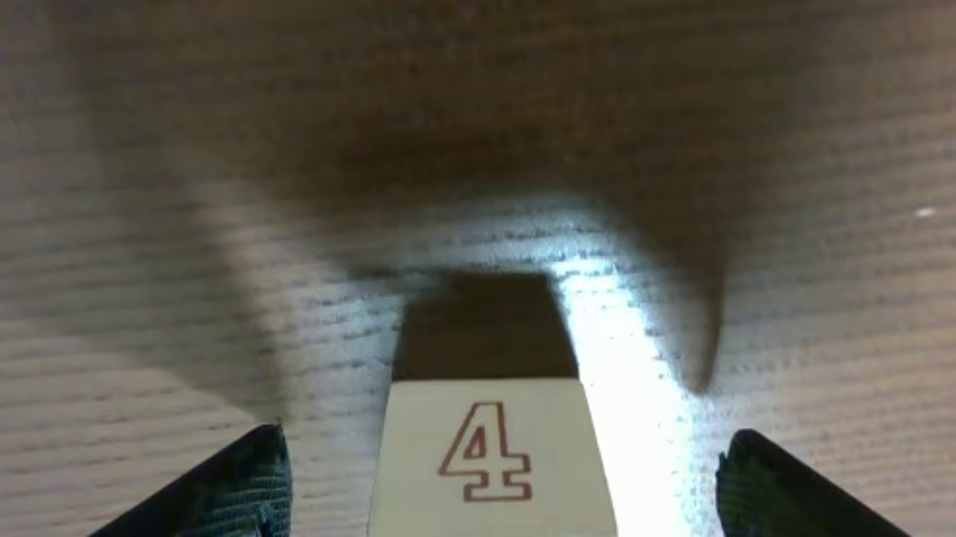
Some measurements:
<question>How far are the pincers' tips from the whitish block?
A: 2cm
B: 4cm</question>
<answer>A</answer>
